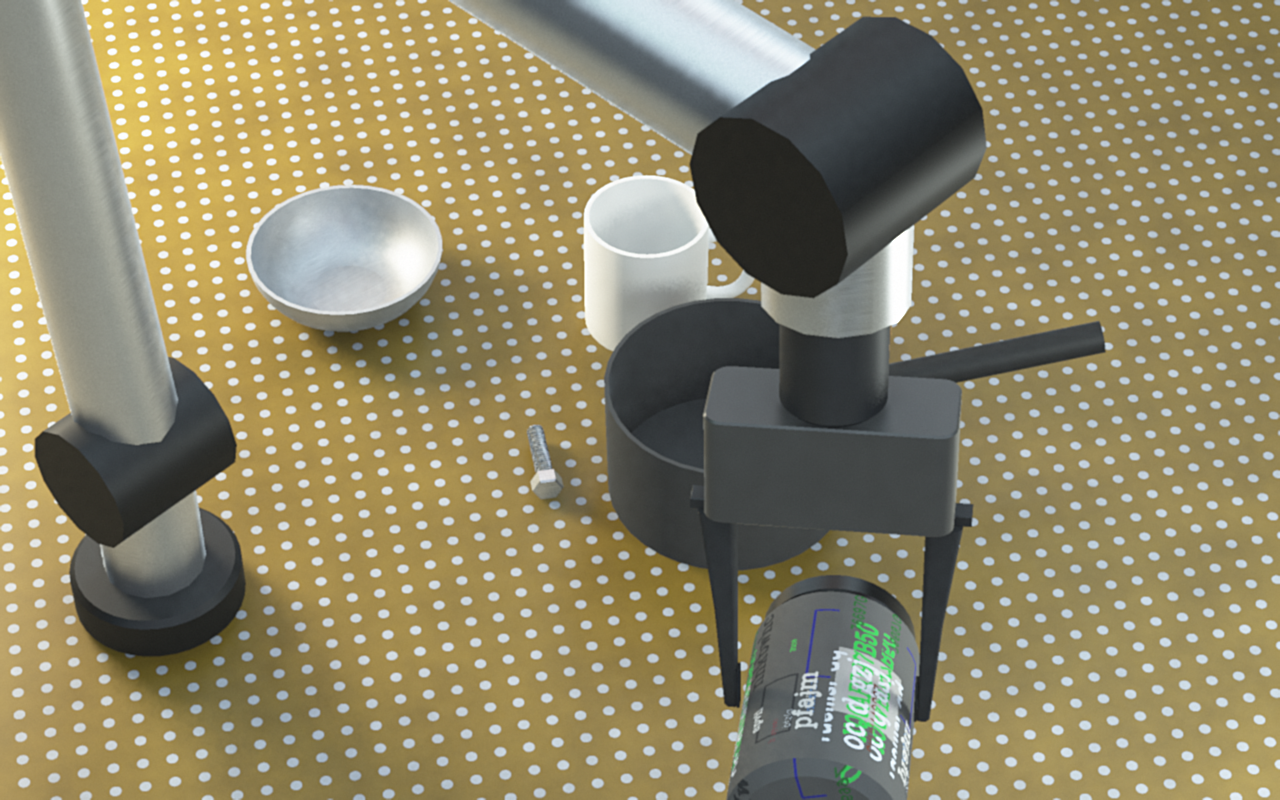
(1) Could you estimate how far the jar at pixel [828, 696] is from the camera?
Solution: 130 centimeters
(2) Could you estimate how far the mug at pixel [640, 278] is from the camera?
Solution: 195 centimeters
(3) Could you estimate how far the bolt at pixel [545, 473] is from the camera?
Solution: 189 centimeters
